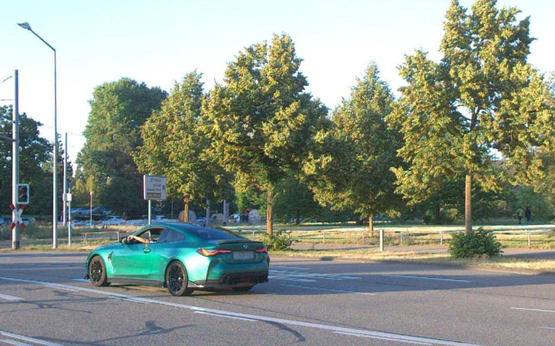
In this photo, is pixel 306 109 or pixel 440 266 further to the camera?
pixel 306 109

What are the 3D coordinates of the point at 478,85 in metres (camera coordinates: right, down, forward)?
(6.68, -2.78, 24.36)

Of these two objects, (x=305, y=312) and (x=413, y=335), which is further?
(x=305, y=312)

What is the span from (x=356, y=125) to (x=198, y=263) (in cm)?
2547

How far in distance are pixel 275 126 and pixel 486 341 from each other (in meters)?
23.1

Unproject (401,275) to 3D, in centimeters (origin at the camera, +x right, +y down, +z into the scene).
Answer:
(342, 271, 2011)

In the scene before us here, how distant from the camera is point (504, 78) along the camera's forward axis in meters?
25.5

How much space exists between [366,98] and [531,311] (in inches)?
1107

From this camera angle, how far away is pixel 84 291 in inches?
611

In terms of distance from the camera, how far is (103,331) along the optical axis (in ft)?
32.5

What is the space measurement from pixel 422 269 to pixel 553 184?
11.3 metres

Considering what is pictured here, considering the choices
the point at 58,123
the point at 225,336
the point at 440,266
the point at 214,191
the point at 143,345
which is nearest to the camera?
the point at 143,345

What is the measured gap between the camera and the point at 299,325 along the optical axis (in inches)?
413

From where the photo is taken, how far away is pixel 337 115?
129ft

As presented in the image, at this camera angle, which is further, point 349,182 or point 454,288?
point 349,182

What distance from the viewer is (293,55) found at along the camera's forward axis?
33.7 meters

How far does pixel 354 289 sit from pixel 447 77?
12.2 meters

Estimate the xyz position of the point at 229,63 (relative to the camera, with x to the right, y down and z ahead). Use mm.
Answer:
(-2158, -4749, 34116)

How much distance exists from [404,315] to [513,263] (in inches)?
495

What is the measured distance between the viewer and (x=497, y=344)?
9022 mm

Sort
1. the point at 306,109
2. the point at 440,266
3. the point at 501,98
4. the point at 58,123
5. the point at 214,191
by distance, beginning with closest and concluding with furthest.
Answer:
the point at 440,266, the point at 501,98, the point at 306,109, the point at 58,123, the point at 214,191

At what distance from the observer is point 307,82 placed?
34.3 m

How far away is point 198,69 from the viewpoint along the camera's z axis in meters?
46.5
